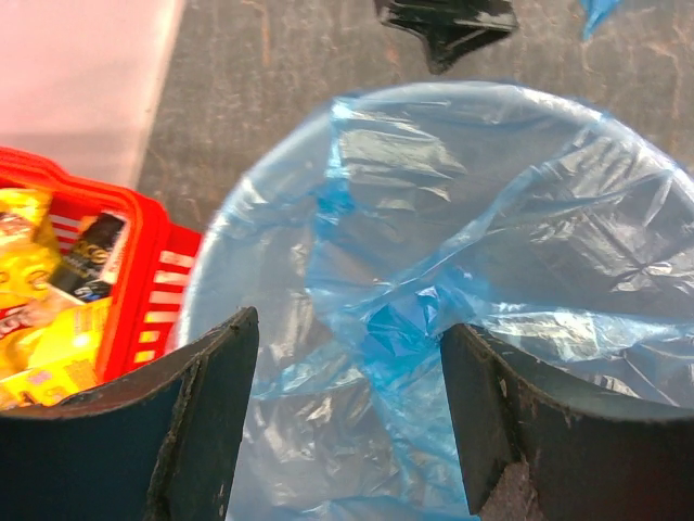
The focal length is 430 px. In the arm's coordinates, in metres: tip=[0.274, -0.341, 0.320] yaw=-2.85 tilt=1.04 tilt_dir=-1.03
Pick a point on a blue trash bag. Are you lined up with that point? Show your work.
Blue trash bag: pixel (401, 162)
Where the gripper would land if lowered vertically: (469, 315)
Offset right in the image ≈ 0.008 m, after correcting for the viewing angle (in raw pixels, the point is left of the landing spot)
Offset up in the image ≈ 0.071 m
Image right, in the arm's axes = (cos(yaw), sin(yaw)) = (cos(-2.85), sin(-2.85)) = (-0.958, -0.287)
Image up, in the arm's axes = (-sin(yaw), cos(yaw)) = (0.287, -0.958)
Move = offset right × image right + offset up × image up = 0.008 × (-0.958, -0.287) + 0.071 × (0.287, -0.958) = (0.013, -0.070) m
New position = tip + move = (0.274, -0.341) + (0.013, -0.070) = (0.287, -0.411) m
Length of the move = √(0.013² + (-0.070)²) = 0.071 m
Lined up (within 0.02 m)? 0.071 ≥ 0.02, so no
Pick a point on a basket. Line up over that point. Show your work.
Basket: pixel (159, 252)
Where the gripper would land if lowered vertically: (469, 315)
Offset right in the image ≈ -0.175 m
Offset up in the image ≈ 0.044 m
Image right, in the arm's axes = (cos(yaw), sin(yaw)) = (cos(-2.85), sin(-2.85)) = (-0.958, -0.287)
Image up, in the arm's axes = (-sin(yaw), cos(yaw)) = (0.287, -0.958)
Move = offset right × image right + offset up × image up = -0.175 × (-0.958, -0.287) + 0.044 × (0.287, -0.958) = (0.180, 0.008) m
New position = tip + move = (0.274, -0.341) + (0.180, 0.008) = (0.454, -0.333) m
Length of the move = √(0.180² + 0.008²) = 0.180 m
Lined up to begin with (within 0.02 m)? 0.180 ≥ 0.02, so no
